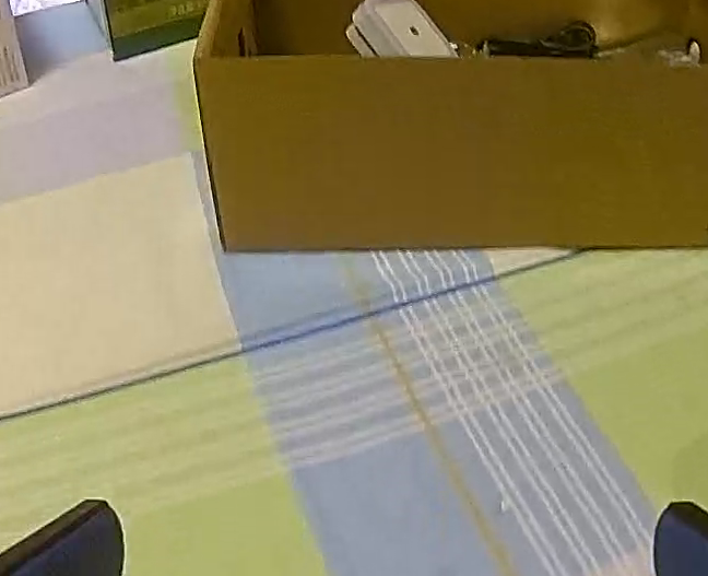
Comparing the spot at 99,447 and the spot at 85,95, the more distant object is the spot at 85,95.
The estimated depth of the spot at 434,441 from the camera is 378 millimeters.
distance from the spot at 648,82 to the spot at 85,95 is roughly 412 millimeters
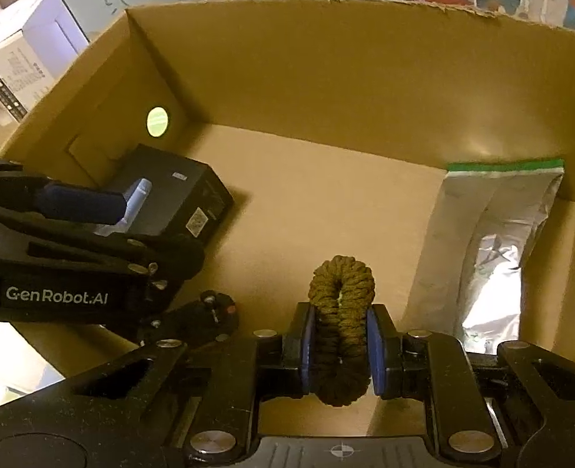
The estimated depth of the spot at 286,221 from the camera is 305 millimeters.
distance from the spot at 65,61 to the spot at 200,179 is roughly 310 millimeters
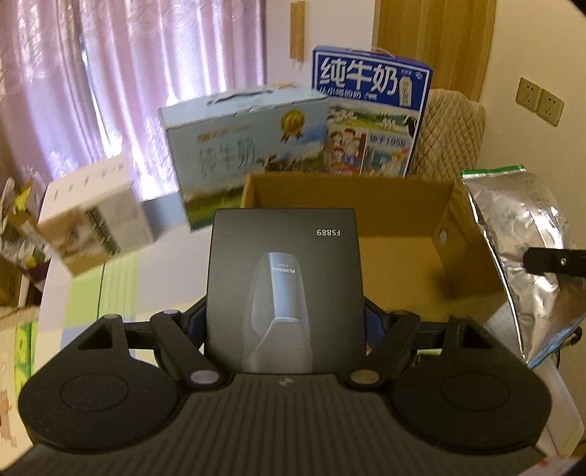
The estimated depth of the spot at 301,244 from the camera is 137 millimeters.
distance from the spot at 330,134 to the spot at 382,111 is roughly 116 millimeters
